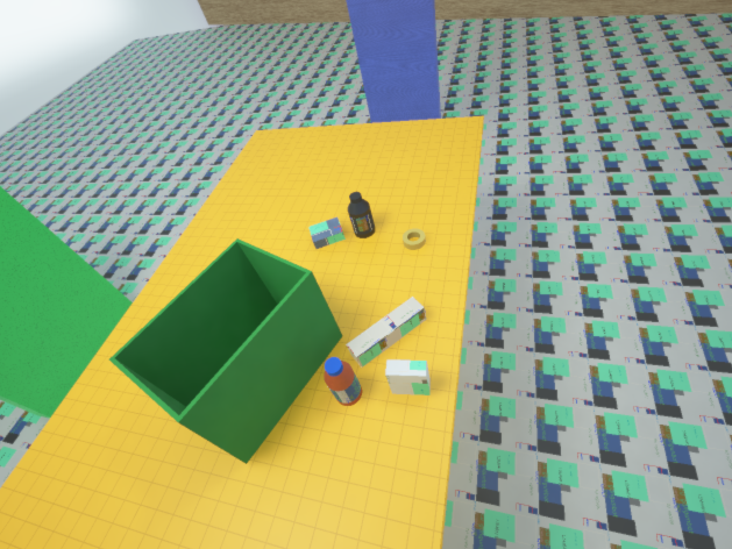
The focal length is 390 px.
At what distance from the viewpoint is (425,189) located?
1.088m

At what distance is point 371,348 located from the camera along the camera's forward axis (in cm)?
75.4

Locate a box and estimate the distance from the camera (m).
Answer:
(326, 233), 1.010 m

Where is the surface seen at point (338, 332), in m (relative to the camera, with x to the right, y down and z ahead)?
(-0.058, 0.121, 0.809)

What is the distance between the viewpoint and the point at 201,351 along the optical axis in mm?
778

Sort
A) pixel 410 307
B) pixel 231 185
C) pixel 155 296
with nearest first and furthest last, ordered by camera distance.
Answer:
pixel 410 307 → pixel 155 296 → pixel 231 185

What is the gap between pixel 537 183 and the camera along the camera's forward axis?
1952mm

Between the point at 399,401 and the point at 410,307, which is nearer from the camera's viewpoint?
the point at 399,401

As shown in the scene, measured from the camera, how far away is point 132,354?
2.149ft

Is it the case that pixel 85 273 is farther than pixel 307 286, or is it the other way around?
pixel 85 273

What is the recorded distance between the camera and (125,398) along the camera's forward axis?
0.842 m

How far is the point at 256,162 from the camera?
53.71 inches

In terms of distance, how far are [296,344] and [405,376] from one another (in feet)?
0.669

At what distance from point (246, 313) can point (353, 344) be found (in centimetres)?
25.6

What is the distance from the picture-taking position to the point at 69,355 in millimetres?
1659

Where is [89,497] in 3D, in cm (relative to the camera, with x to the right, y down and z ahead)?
(-51.6, 41.5, 71.9)

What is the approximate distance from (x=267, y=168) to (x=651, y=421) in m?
1.467

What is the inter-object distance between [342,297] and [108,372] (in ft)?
1.872

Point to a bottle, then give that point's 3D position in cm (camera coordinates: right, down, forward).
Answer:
(361, 216), at (-1.1, -14.2, 95.4)
